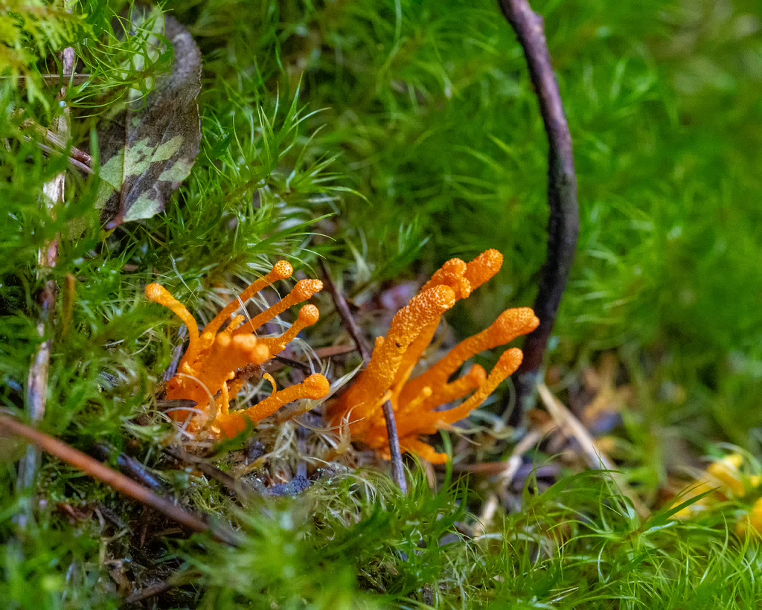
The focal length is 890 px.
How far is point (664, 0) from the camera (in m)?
0.251
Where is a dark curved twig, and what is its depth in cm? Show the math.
Position in the image: (366, 358)
Opposite edges: (322, 260), (407, 491)
Apparent span = √((407 - 322)² + (491 - 260)²) = 246 px
True span ≈ 4.7 cm
Depth = focal length × true span / apparent span = 890 × 4.7 / 246 = 17.0 cm
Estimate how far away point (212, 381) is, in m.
0.158
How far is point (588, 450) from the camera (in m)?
0.219
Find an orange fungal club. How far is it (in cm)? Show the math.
Position in the image: (437, 378)
Opposite edges: (364, 443), (501, 254)
Apparent span = √((501 - 364)² + (443 - 254)²) = 233 px
True span ≈ 4.5 cm
Depth = focal length × true span / apparent span = 890 × 4.5 / 233 = 17.2 cm
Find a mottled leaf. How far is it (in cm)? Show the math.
Position in the image: (152, 135)
Opposite edges: (117, 225), (189, 33)
Apparent span = √((189 - 117)² + (225 - 33)²) = 205 px
True span ≈ 3.9 cm
Depth = focal length × true span / apparent span = 890 × 3.9 / 205 = 16.9 cm
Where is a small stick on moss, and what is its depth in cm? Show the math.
Position in the image: (46, 301)
Opposite edges: (24, 526), (69, 46)
Apparent span = √((69 - 24)² + (526 - 46)²) = 482 px
True span ≈ 8.1 cm
Depth = focal length × true span / apparent span = 890 × 8.1 / 482 = 15.0 cm
